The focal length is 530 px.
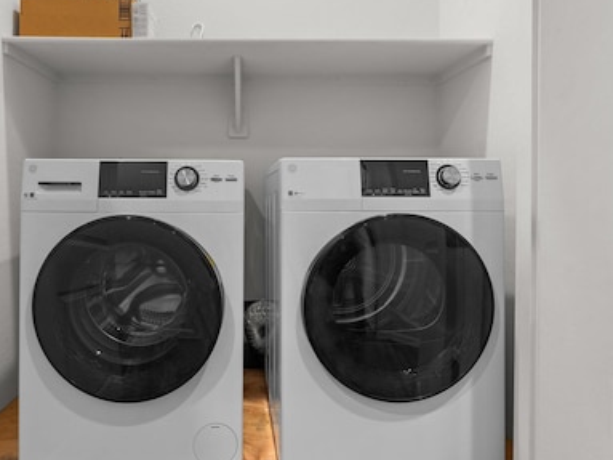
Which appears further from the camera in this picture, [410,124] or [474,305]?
[410,124]

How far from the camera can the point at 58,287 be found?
1.30 m

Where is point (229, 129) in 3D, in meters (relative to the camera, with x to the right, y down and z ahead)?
(-0.31, -0.41, 2.11)

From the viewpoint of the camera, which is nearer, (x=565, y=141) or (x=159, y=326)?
(x=565, y=141)

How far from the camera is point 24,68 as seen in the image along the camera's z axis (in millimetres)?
1719

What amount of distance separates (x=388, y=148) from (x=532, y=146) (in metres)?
0.99

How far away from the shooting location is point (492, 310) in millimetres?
1447

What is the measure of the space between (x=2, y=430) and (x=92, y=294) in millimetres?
586

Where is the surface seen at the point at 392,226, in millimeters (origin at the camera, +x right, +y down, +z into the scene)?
(216, -11, 1403)

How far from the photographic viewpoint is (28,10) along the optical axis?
1.61 metres

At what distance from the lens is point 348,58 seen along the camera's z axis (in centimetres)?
187

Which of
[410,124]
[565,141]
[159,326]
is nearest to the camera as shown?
[565,141]

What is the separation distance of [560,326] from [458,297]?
0.94 ft

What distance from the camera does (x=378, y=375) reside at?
141cm

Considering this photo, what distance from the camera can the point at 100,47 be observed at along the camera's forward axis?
1.64 metres

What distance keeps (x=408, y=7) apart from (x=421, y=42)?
22.2 inches

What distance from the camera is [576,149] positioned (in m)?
1.11

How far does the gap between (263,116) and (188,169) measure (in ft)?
2.79

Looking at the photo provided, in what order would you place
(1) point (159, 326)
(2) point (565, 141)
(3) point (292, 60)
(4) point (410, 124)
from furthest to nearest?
1. (4) point (410, 124)
2. (3) point (292, 60)
3. (1) point (159, 326)
4. (2) point (565, 141)

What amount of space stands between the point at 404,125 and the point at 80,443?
1.62m

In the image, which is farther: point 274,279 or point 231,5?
point 231,5

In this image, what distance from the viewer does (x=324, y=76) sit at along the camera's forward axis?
84.0 inches

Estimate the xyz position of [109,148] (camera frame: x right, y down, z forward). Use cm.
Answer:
(-81, -33, 208)
